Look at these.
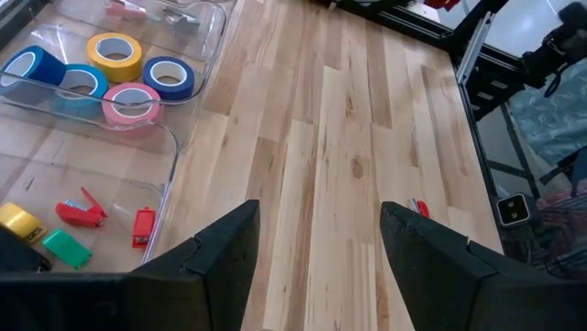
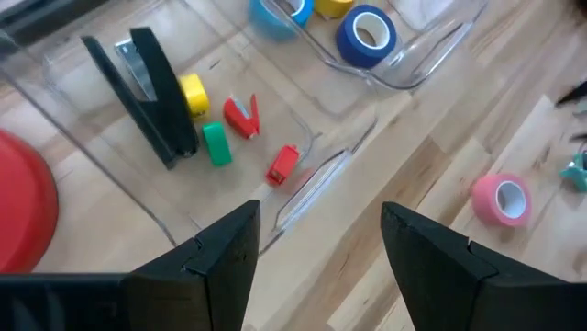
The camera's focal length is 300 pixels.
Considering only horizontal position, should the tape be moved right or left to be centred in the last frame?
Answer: left
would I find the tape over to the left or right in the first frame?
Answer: left
